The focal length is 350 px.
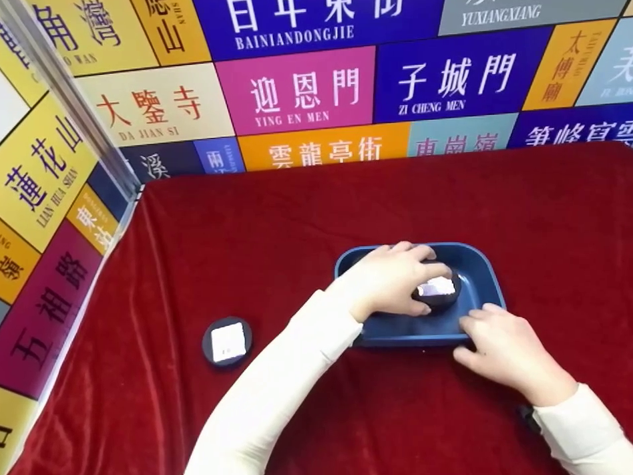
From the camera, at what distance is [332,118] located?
772 millimetres

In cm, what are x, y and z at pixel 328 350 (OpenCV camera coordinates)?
(1.3, 12.7, 39.7)

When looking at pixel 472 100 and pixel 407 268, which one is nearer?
pixel 407 268

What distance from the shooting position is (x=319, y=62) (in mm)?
681

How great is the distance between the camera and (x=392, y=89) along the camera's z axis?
2.376ft

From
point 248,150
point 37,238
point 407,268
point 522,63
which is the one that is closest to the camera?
point 407,268

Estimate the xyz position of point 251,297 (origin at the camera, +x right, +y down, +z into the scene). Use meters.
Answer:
(-0.117, 0.108, 0.627)

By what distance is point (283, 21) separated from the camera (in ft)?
2.027

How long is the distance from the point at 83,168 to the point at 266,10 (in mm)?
499

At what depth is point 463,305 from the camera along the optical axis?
0.586 m

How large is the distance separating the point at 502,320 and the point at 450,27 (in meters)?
0.507

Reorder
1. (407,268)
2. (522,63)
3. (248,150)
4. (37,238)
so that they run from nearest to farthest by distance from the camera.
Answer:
(407,268) < (37,238) < (522,63) < (248,150)

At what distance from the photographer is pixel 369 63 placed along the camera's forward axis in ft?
2.239

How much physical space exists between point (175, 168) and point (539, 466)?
2.909 ft

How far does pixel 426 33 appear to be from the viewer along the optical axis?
25.19 inches

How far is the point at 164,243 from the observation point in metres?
0.726

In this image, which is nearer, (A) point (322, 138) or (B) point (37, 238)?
(B) point (37, 238)

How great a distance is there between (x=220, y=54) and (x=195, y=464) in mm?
654

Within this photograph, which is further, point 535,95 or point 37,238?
point 535,95

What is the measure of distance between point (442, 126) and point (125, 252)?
738 mm

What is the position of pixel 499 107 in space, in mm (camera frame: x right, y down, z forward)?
(385, -274, 757)

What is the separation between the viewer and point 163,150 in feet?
2.720

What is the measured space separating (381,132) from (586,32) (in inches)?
15.49
